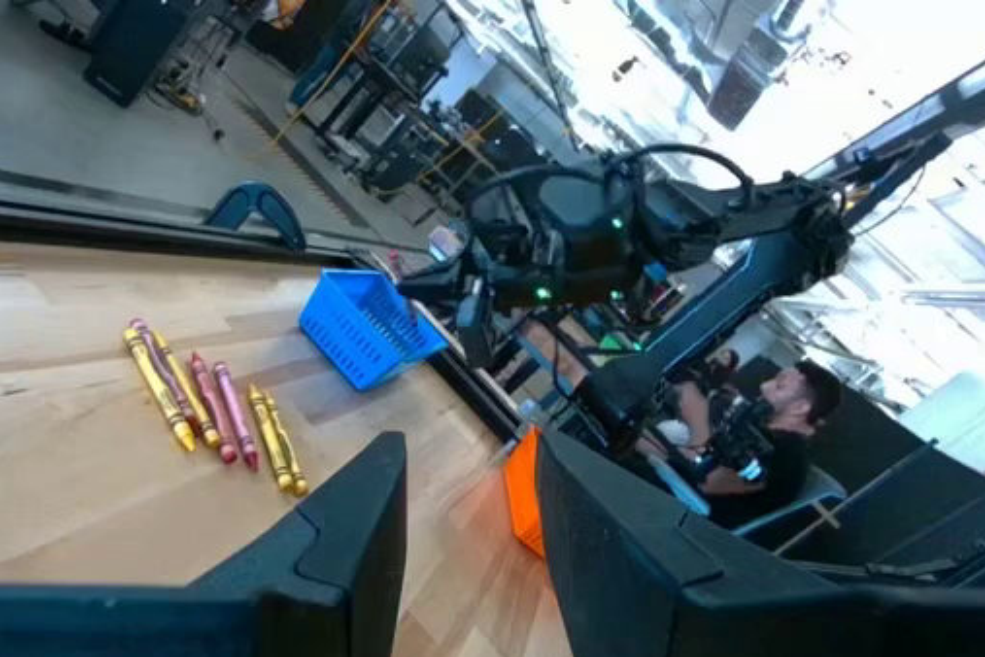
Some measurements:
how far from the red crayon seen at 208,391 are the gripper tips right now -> 32.0 centimetres
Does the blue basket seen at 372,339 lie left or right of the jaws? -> left
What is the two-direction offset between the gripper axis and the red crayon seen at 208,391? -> left 14.5 centimetres, then down 10.1 centimetres
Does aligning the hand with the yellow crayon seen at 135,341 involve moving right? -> no
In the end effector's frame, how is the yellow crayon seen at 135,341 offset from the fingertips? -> left 18.4 centimetres, then down 6.5 centimetres, then forward 26.1 centimetres
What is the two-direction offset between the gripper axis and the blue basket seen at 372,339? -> left 5.5 centimetres, then down 11.9 centimetres
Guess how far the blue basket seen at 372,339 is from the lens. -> 55.0 centimetres
